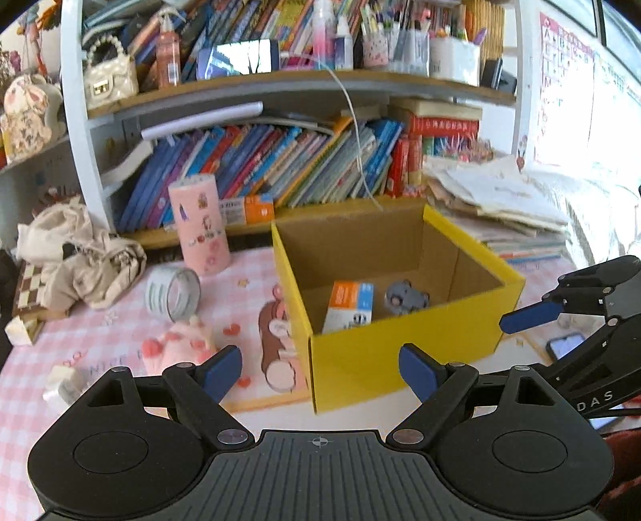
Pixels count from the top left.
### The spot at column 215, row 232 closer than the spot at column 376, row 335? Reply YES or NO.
NO

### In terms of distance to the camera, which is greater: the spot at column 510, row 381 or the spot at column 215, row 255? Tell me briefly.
The spot at column 215, row 255.

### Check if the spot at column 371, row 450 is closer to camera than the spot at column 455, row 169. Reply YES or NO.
YES

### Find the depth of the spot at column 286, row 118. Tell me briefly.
Looks like 0.535 m.

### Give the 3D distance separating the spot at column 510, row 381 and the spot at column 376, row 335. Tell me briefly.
Close to 0.162 m.

